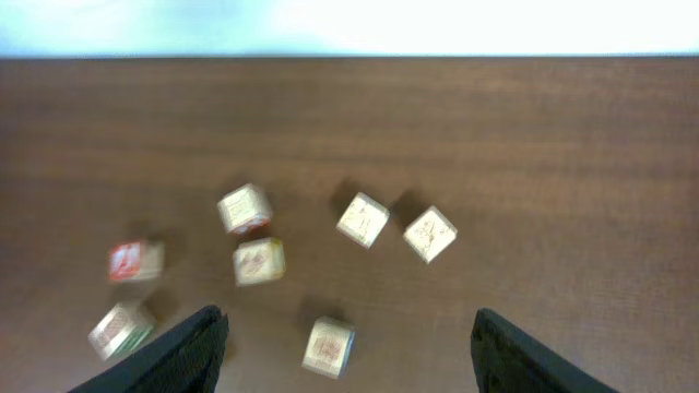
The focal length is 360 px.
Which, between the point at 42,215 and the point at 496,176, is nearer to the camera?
the point at 496,176

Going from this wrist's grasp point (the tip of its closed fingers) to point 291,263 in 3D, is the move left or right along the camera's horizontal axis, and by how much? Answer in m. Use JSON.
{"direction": "left", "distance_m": 0.052}

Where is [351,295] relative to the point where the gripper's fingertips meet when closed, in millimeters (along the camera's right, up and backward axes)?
(4, -54, -221)

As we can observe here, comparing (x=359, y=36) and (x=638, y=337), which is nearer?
(x=638, y=337)

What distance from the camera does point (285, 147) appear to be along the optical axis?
36.2cm

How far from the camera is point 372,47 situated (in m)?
0.370

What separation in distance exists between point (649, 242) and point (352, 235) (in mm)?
242

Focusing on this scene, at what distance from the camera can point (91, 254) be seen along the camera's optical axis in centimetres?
37.8

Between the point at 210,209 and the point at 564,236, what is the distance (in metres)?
0.329

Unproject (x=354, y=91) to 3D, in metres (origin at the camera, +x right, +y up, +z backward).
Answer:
(0.008, 0.106, -0.362)

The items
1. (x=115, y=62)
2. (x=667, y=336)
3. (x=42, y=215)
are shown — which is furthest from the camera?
(x=115, y=62)

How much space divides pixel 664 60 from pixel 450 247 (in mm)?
251

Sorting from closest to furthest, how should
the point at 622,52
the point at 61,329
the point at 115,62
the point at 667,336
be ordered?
the point at 667,336 → the point at 622,52 → the point at 61,329 → the point at 115,62

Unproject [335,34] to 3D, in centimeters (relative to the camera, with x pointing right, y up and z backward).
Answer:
(-1.1, 16.4, -35.9)

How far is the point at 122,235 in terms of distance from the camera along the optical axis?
37.6 centimetres

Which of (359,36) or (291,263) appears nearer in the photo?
(291,263)

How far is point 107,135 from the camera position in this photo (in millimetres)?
411

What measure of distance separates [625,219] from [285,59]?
35.4cm

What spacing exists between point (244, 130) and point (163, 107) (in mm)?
110

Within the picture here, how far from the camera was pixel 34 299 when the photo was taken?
378mm

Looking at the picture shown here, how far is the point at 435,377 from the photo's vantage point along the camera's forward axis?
0.288m

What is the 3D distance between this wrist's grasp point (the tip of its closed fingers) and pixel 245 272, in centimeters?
23.2

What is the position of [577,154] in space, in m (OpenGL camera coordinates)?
(0.201, 0.035, -0.306)

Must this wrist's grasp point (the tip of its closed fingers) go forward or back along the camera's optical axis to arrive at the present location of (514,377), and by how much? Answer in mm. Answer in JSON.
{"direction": "back", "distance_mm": 23}

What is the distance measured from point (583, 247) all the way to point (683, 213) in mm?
80

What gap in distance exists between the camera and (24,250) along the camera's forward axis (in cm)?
39.6

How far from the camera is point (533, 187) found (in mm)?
307
